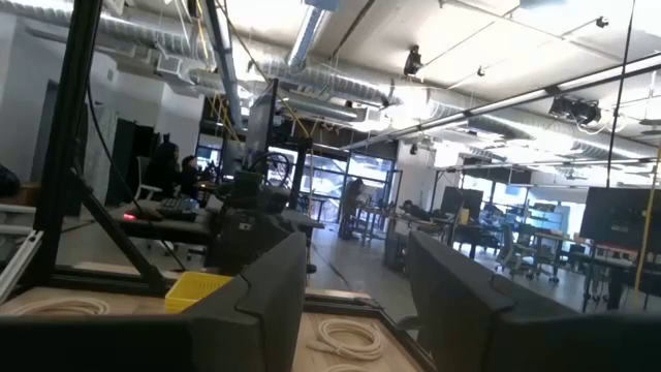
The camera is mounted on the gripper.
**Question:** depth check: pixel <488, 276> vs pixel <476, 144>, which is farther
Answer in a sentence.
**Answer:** Of the two, pixel <488, 276> and pixel <476, 144>, the farther is pixel <476, 144>.

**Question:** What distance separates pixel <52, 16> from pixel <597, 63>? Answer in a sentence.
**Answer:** Taking depth into account, pixel <52, 16> and pixel <597, 63> are 5.93 meters apart.

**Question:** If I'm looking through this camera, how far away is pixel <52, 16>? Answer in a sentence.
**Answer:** The camera depth at pixel <52, 16> is 3.74 meters.

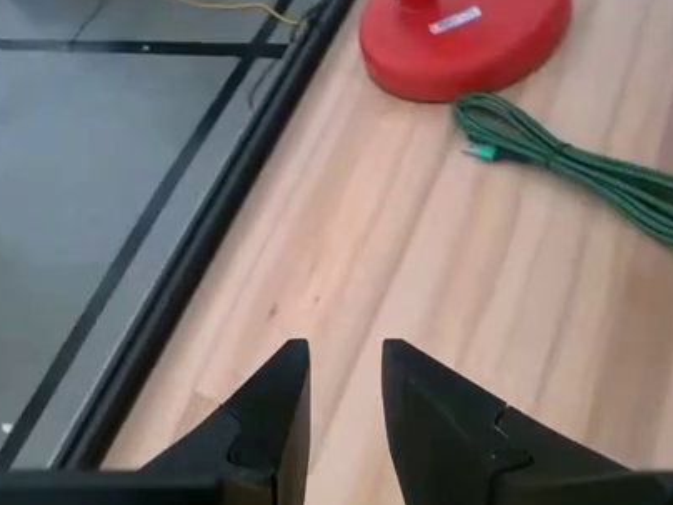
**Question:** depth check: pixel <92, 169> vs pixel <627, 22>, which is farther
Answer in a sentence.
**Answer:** Of the two, pixel <92, 169> and pixel <627, 22>, the farther is pixel <92, 169>.

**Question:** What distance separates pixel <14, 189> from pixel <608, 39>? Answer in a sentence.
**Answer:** Taking depth into account, pixel <14, 189> and pixel <608, 39> are 2.22 meters apart.

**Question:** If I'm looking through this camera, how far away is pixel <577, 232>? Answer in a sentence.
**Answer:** The camera depth at pixel <577, 232> is 0.30 meters.

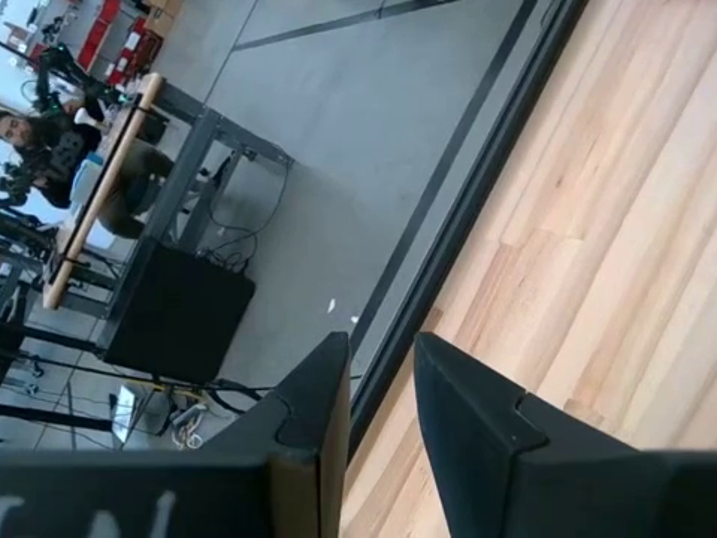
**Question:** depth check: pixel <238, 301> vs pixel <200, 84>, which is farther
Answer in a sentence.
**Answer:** Of the two, pixel <238, 301> and pixel <200, 84>, the farther is pixel <200, 84>.

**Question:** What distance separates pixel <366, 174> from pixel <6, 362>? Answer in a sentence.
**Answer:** Taking depth into account, pixel <366, 174> and pixel <6, 362> are 2.06 meters apart.

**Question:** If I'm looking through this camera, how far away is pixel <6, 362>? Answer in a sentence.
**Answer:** The camera depth at pixel <6, 362> is 2.39 meters.

